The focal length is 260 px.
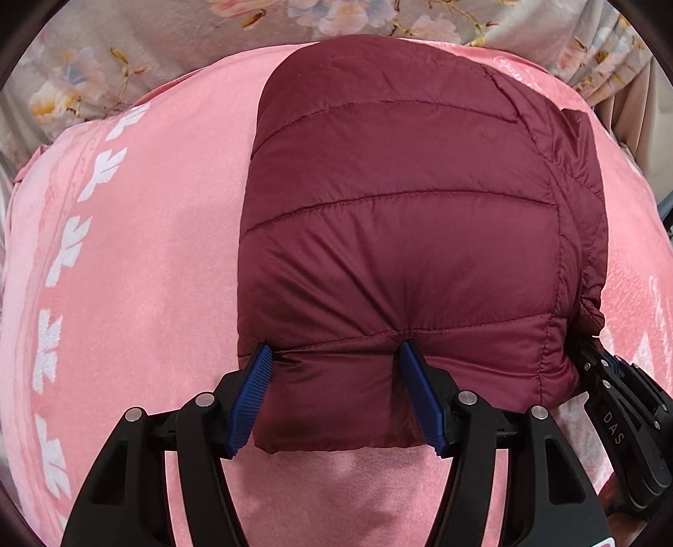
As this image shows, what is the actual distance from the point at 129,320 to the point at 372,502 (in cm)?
24.4

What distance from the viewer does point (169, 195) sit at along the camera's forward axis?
0.784ft

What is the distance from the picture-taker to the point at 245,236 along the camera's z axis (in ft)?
0.445

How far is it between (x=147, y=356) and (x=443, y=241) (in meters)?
0.228

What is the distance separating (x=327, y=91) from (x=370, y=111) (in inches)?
1.33

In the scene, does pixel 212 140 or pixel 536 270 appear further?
pixel 212 140

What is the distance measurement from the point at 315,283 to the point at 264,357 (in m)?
0.040

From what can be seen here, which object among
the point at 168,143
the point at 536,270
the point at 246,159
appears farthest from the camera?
the point at 168,143

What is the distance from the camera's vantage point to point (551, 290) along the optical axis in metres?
0.100

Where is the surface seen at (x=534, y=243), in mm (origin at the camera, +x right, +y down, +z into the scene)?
(98, -16, 101)

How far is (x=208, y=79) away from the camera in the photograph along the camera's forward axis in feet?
1.082

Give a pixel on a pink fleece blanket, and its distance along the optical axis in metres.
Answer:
(159, 236), 0.216 metres

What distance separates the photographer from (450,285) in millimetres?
105

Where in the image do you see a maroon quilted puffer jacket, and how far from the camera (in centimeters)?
(400, 219), 10.8 centimeters

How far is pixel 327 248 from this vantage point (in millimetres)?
113

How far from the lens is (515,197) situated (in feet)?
0.342

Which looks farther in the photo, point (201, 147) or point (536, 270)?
point (201, 147)

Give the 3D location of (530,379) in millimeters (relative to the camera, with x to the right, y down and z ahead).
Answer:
(105, 56, 104)

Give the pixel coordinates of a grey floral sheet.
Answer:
[125,46]

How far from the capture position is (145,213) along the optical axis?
0.760 ft
